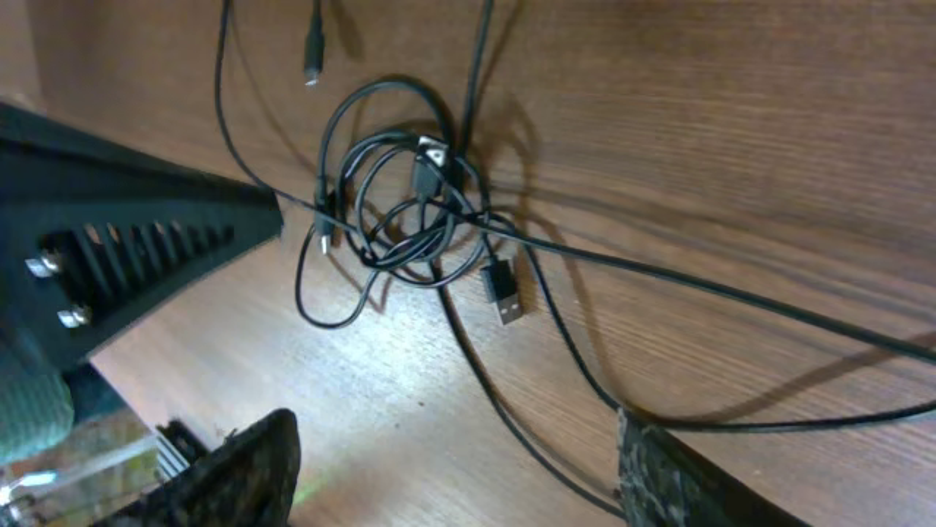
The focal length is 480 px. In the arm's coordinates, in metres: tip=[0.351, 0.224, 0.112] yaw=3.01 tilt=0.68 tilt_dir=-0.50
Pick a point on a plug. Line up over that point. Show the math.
Plug: at (495, 273)
Spot straight below the gripper: (648, 302)
Gap right in the picture ≈ -0.069 m
Gap up in the picture ≈ 0.004 m
Picture right, in the arm's axes = (cos(yaw), sin(yaw)) = (cos(3.01), sin(3.01)) = (-0.991, 0.131)
Picture up, in the arm's axes = (-sin(yaw), cos(yaw)) = (-0.131, -0.991)
Move = gap right · picture right + gap up · picture up = -0.069 · (-0.991, 0.131) + 0.004 · (-0.131, -0.991) = (0.068, -0.013) m
New position = tip + move = (0.351, 0.224) + (0.068, -0.013) = (0.419, 0.211) m
Distance to move = √(0.068² + (-0.013)²) = 0.069 m
Lined up before the move (within 0.02 m)? 0.069 ≥ 0.02, so no
